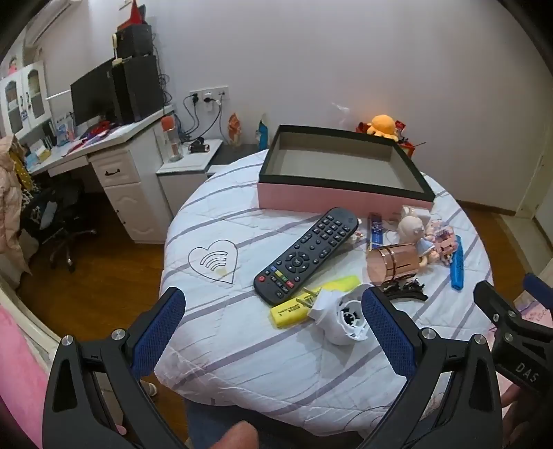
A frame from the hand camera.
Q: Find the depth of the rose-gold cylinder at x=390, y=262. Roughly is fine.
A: 203 millimeters
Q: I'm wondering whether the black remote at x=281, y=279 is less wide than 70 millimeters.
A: Yes
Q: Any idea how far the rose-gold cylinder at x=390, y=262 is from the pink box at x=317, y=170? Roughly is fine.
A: 252 millimeters
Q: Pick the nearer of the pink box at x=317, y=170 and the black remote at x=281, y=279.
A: The black remote
